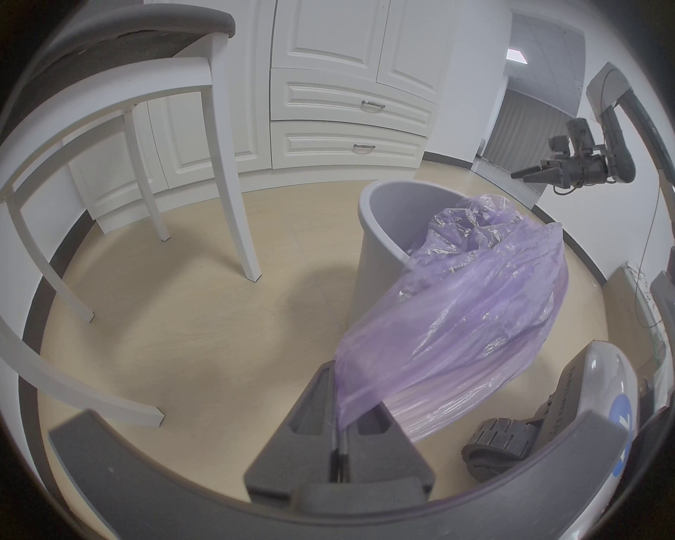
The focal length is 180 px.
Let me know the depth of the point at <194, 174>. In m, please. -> 0.501m
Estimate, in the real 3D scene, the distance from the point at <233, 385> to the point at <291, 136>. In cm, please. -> 75.2cm
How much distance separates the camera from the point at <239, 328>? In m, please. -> 0.301m
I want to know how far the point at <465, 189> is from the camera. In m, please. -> 1.115m
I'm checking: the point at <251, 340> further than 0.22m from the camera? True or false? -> true
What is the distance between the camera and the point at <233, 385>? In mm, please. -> 235mm
